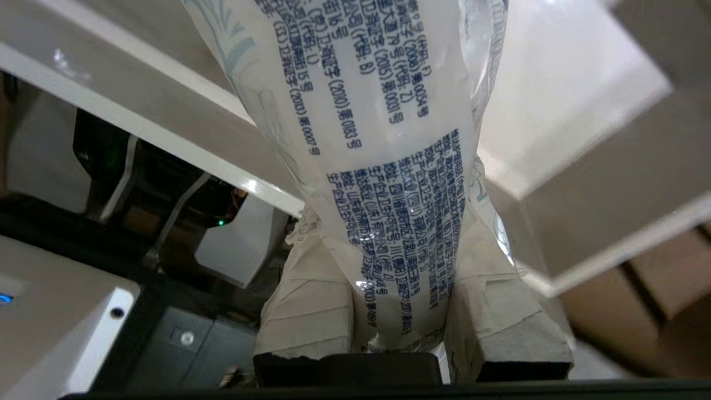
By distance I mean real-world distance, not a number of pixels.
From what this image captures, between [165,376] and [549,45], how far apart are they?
51.3 centimetres

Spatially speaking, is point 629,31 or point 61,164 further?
point 61,164

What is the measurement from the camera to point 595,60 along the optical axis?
378mm

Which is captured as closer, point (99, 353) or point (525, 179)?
point (99, 353)

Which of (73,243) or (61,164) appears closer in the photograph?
(73,243)

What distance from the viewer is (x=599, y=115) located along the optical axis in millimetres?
420

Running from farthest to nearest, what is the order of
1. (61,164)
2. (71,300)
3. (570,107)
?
1. (61,164)
2. (570,107)
3. (71,300)

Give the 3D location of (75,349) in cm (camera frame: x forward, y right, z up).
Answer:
(31.1, -24.8, -12.9)

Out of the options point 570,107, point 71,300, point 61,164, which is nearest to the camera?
point 71,300

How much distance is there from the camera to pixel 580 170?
0.463 metres

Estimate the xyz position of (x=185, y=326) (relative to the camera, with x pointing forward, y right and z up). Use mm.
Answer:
(341, -166, -120)

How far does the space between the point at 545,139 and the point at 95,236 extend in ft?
1.769

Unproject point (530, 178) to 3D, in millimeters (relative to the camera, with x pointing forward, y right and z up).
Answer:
(483, 234, 32)

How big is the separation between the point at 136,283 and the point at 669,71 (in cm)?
58.7

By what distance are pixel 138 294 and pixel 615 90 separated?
54.0 centimetres

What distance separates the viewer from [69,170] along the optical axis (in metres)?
0.710

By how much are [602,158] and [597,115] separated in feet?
0.193

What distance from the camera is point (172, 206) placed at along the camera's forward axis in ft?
2.420

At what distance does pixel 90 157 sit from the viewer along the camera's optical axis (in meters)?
0.695

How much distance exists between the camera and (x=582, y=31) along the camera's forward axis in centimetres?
36.2

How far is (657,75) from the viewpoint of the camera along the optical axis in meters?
0.384

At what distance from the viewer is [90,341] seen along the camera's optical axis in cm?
31.8

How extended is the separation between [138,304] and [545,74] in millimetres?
479
